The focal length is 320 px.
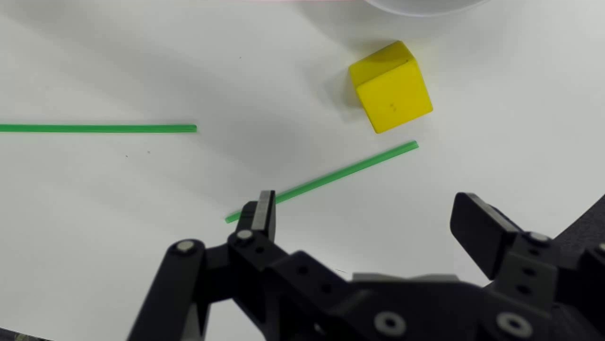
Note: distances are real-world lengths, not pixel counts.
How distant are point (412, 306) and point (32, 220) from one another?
20.49 inches

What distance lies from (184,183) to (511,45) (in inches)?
14.20

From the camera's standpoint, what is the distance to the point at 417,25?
0.28m

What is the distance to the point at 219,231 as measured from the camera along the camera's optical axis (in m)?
0.43

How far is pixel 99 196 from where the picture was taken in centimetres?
40.2

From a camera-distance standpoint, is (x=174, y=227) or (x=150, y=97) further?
(x=174, y=227)

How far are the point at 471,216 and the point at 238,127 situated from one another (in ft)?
0.81

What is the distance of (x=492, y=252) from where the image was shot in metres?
0.13

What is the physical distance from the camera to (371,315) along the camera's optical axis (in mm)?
72

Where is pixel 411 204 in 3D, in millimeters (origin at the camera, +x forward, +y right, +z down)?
(394, 139, 42)

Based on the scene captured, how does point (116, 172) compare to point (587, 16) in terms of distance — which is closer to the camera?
point (587, 16)

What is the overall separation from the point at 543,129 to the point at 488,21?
0.444 ft

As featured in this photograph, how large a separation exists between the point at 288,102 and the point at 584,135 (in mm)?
305

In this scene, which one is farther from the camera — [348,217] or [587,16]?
[348,217]

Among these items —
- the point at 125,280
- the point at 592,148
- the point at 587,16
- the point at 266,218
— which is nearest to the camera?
the point at 266,218

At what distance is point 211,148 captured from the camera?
0.35 meters

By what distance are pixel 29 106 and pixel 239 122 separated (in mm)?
215

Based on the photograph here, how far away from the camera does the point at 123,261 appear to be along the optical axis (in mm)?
477

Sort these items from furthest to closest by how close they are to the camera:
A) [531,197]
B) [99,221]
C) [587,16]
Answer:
1. [99,221]
2. [531,197]
3. [587,16]

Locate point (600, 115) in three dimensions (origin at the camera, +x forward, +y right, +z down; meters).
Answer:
(0.319, 0.298, -0.053)

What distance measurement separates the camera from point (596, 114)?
31.8 cm

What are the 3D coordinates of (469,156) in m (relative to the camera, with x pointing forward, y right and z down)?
(0.351, 0.187, -0.015)

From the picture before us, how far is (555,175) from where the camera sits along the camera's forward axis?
36.3 centimetres
